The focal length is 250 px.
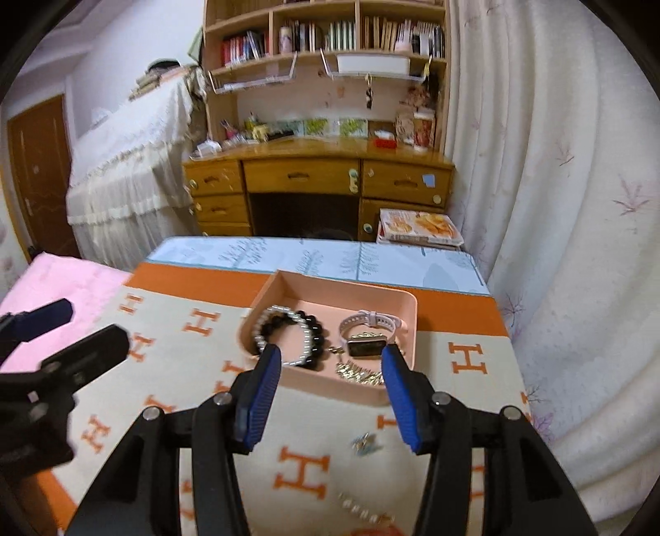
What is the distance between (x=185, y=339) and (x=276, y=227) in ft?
3.61

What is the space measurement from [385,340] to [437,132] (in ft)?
3.69

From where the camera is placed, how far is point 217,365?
261mm

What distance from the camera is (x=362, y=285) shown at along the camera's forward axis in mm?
295

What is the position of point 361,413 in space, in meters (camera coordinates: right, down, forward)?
(0.029, 0.125, 0.220)

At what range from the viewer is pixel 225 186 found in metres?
1.00

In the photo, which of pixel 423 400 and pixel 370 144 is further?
pixel 370 144

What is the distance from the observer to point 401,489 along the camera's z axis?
0.518 feet

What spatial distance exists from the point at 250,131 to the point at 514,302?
1.46 meters

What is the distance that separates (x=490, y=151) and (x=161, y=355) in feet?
2.96

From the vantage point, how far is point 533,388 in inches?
11.74

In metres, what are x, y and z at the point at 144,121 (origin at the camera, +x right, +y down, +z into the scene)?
(-1.020, -0.889, 0.878)

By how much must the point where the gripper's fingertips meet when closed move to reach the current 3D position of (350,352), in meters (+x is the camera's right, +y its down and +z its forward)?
(0.019, 0.035, 0.129)

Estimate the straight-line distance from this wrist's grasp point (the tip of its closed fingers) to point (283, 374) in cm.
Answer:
11.5

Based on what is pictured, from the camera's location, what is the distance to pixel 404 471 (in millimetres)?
172

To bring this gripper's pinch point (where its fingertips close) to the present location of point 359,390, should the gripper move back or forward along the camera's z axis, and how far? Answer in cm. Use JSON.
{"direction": "forward", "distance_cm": 7.6}

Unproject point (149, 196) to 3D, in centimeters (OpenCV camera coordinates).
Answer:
(-91.9, -44.4, 97.9)

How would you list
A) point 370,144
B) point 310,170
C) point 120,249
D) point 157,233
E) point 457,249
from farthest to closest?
point 120,249 → point 157,233 → point 370,144 → point 310,170 → point 457,249

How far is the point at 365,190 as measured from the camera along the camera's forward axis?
2.972 feet

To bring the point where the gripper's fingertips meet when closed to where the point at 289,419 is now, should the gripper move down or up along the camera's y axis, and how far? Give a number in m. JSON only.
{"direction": "down", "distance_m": 0.094}

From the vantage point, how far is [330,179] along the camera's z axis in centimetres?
91.0

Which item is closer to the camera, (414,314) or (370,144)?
(414,314)

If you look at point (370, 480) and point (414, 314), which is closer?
point (370, 480)

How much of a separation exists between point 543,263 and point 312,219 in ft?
3.78

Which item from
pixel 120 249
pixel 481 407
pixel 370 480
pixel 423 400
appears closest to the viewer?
pixel 423 400

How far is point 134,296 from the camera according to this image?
350 millimetres

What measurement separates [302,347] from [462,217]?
0.79 m
